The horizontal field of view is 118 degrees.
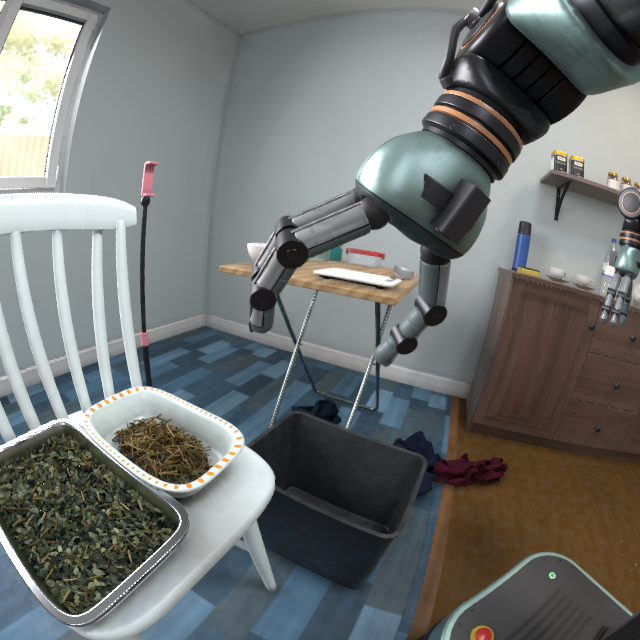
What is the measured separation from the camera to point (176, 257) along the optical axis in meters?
2.003

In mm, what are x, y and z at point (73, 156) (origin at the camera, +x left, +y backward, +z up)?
(1283, -1093, 851)

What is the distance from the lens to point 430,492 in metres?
0.965

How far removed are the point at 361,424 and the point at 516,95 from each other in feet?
4.613

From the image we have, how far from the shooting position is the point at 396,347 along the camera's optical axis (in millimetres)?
238

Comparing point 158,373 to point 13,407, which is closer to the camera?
point 13,407

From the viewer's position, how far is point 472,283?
1568 mm

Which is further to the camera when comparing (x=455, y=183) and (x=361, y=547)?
(x=361, y=547)

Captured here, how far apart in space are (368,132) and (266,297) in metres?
1.835

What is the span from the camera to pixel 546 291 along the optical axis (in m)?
1.071

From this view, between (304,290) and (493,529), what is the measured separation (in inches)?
66.01

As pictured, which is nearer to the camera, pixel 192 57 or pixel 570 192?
pixel 570 192

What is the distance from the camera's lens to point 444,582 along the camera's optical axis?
0.595m

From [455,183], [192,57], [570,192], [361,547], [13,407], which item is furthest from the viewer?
[192,57]

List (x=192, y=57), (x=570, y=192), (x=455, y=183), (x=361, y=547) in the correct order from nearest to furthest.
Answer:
(x=455, y=183)
(x=361, y=547)
(x=570, y=192)
(x=192, y=57)

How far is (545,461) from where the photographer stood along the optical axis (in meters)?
1.096

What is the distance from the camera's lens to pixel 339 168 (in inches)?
68.18

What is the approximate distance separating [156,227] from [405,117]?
1692 millimetres

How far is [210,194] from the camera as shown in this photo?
2.138 m

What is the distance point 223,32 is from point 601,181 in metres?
2.793

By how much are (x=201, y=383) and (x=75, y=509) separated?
4.383 ft

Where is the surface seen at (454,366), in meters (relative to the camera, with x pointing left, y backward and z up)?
(-0.794, -1.702, -0.274)

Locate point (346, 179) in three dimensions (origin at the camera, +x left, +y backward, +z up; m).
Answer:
(-0.159, -1.731, 0.844)
